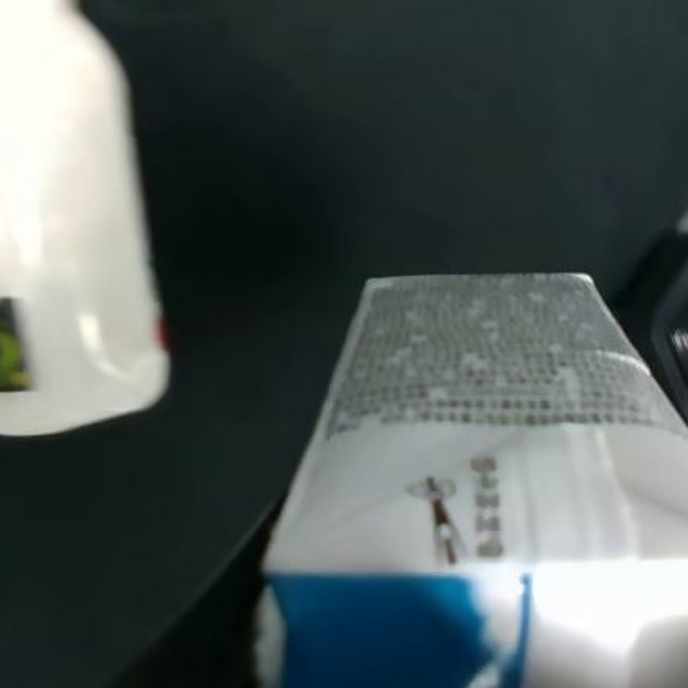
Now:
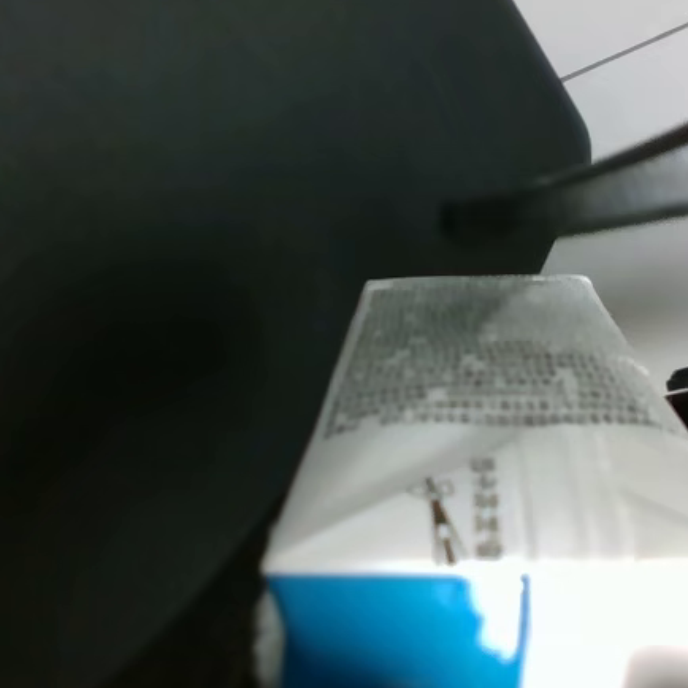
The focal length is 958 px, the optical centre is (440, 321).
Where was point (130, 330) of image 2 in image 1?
[398, 90]
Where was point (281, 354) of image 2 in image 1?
[511, 149]
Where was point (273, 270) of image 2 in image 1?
[520, 68]
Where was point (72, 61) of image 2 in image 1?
out of view
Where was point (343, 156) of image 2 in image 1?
out of view
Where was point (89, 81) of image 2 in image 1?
out of view
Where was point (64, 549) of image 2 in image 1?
[316, 269]
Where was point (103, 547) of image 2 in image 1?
[344, 278]
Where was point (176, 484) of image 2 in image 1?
[407, 241]
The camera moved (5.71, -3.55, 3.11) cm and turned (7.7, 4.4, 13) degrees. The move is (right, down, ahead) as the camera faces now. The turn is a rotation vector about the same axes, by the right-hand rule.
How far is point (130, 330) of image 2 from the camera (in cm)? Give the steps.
In image 1: (398, 90)
Lens distortion: small
Without the rotation = (398, 90) rotated by (-7.7, -4.4, -13) degrees = (290, 244)
Parallax in x = 290 - 130 = 160 px
Pixels from centre = 290 - 440 = -150 px
Depth = (focal length * move right - pixels from centre * move ahead) / parallax = (958 * 5.71 - (-150) * 3.11) / 160 = (5470.18 - (-466.5)) / 160 = 5936.68 / 160 = 37.1 cm
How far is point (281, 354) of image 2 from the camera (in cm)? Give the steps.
In image 1: (511, 149)
Lens distortion: small
Without the rotation = (511, 149) rotated by (-7.7, -4.4, -13) degrees = (412, 276)
Parallax in x = 412 - 281 = 131 px
Pixels from centre = 412 - 440 = -28 px
Depth = (focal length * move right - pixels from centre * move ahead) / parallax = (958 * 5.71 - (-28) * 3.11) / 131 = (5470.18 - (-87.08)) / 131 = 5557.26 / 131 = 42.4 cm
